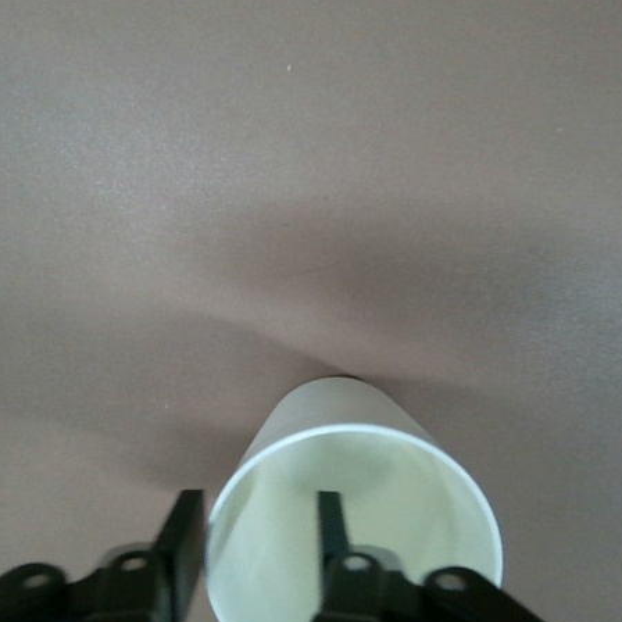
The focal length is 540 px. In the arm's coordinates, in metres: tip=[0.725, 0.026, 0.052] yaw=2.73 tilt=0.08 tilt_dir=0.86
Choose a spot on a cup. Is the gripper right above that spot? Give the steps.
Cup: pixel (257, 590)
Spot straight below the gripper: (265, 495)
Gap right in the picture ≈ 0.000 m
Gap up in the picture ≈ -0.011 m
Picture right, in the arm's axes = (cos(yaw), sin(yaw)) = (cos(2.73), sin(2.73)) = (-0.916, 0.400)
Picture up, in the arm's axes = (-sin(yaw), cos(yaw)) = (-0.400, -0.916)
Move = gap right · picture right + gap up · picture up = 0.000 · (-0.916, 0.400) + (-0.011) · (-0.400, -0.916) = (0.004, 0.010) m
Goal = tip + move = (0.725, 0.026) + (0.004, 0.010) = (0.729, 0.036) m
Distance to move = √(0.004² + 0.010²) = 0.011 m
Lined up (within 0.02 m)? 0.011 < 0.02, so yes
